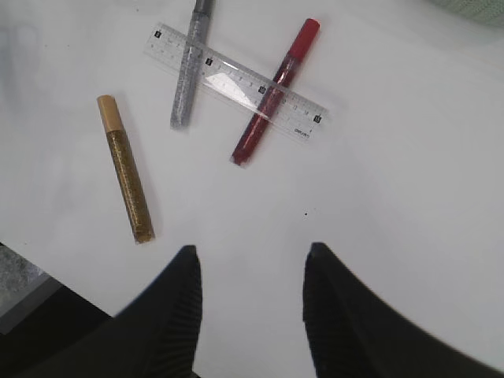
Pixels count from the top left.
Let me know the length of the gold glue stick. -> 12.9 centimeters
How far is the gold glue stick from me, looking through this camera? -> 32.6 centimeters
